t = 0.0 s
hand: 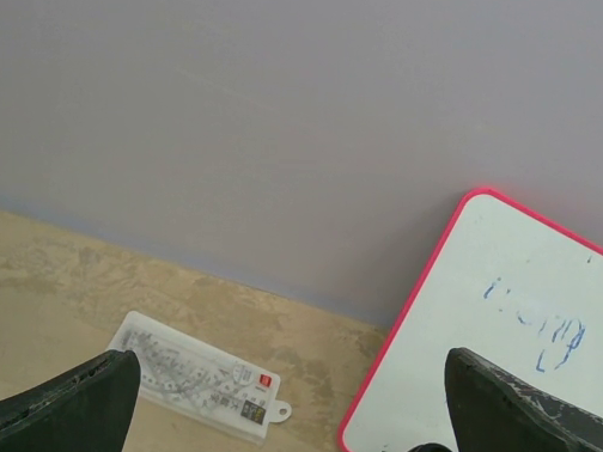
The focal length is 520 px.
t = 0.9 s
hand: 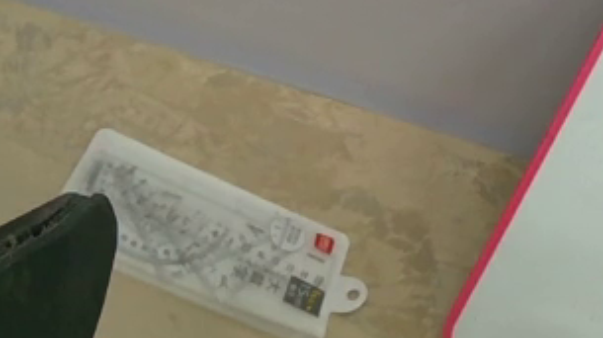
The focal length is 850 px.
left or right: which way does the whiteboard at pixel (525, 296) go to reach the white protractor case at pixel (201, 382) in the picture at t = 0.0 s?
left

